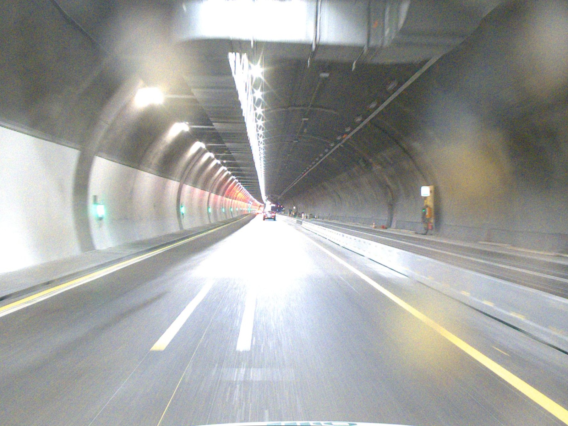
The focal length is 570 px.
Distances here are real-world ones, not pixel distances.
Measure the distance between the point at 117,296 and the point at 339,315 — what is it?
403cm

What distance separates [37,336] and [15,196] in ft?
24.3

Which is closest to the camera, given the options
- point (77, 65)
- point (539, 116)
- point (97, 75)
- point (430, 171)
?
point (77, 65)

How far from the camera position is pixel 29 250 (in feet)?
44.8

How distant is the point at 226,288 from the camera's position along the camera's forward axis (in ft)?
36.7

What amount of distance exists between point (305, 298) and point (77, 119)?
9.31 metres

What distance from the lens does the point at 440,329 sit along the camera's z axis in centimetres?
755

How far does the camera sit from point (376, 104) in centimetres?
3193

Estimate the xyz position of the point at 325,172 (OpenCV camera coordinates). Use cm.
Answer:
(551, -518, 7697)

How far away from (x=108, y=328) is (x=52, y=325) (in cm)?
81

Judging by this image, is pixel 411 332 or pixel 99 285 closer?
pixel 411 332

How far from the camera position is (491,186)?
1093 inches

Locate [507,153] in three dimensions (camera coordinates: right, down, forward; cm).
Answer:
(958, -243, 2456)

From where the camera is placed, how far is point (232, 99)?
21.4 m

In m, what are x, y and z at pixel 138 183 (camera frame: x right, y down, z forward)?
(-6.53, -1.27, 25.80)

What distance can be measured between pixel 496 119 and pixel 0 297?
2002 centimetres

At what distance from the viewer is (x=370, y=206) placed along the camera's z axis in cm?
6022

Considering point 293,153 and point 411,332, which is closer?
point 411,332

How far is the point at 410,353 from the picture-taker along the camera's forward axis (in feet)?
20.6

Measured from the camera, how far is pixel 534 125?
2112 cm

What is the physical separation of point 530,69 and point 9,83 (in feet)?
50.5

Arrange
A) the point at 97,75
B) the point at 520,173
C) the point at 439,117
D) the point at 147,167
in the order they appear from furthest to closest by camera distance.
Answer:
the point at 439,117, the point at 147,167, the point at 520,173, the point at 97,75

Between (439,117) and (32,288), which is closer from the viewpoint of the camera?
(32,288)
